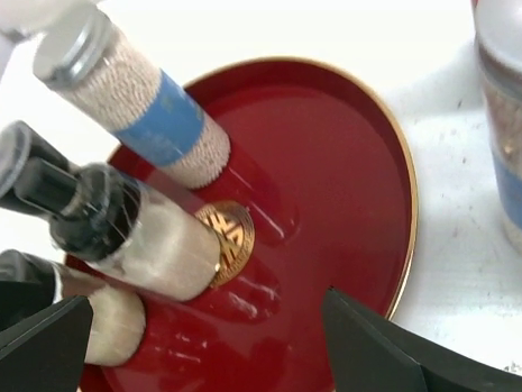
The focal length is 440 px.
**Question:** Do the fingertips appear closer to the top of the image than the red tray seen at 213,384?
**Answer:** Yes.

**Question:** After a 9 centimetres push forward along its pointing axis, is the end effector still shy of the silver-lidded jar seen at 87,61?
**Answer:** yes

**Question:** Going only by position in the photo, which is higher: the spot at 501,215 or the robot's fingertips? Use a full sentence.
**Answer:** In the photo, the spot at 501,215 appears higher than the robot's fingertips.

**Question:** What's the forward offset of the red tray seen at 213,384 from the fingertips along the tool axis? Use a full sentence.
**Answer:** To be level with the red tray seen at 213,384, the gripper must still advance 1.5 inches.

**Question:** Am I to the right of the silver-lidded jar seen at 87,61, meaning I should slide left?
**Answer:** yes

